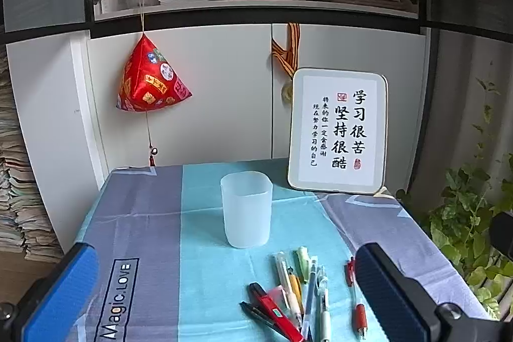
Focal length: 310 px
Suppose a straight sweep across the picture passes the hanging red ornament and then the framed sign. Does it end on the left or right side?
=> right
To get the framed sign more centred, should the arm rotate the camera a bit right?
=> yes
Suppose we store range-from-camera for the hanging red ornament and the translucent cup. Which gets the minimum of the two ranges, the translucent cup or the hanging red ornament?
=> the translucent cup
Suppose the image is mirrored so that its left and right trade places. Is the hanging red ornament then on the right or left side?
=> right
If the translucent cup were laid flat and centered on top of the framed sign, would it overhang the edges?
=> no
